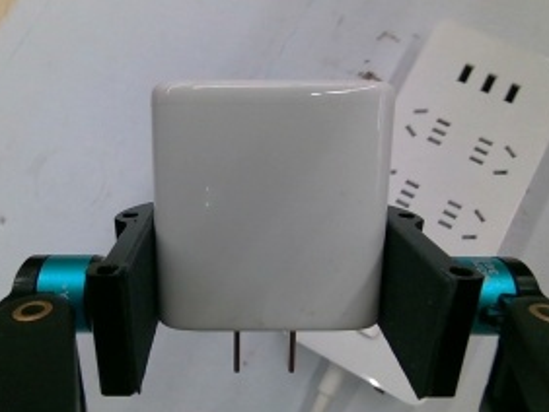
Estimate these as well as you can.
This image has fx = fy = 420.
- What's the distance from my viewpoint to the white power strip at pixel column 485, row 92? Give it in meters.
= 0.246
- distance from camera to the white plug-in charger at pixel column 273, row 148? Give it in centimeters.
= 8.8
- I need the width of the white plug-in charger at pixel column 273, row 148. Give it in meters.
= 0.050
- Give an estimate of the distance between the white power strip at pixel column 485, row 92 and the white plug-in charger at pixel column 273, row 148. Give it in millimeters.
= 223
